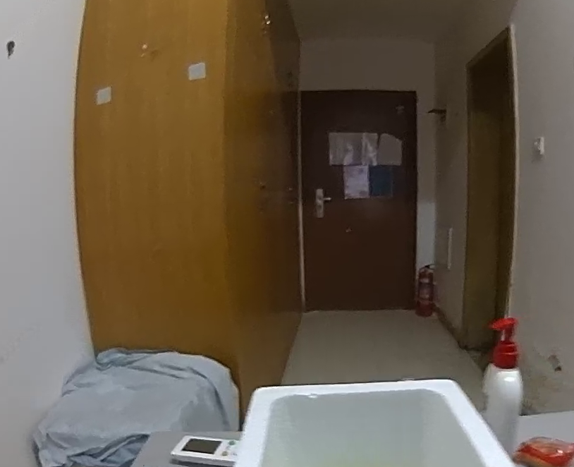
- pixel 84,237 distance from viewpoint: 1.5 metres
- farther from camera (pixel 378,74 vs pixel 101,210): Pixel 378,74
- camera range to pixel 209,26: 1.4 metres
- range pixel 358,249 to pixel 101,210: 2.8 metres
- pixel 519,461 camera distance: 0.4 metres
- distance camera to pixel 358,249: 3.9 metres
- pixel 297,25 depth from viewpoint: 3.5 metres
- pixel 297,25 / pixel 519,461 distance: 3.7 metres
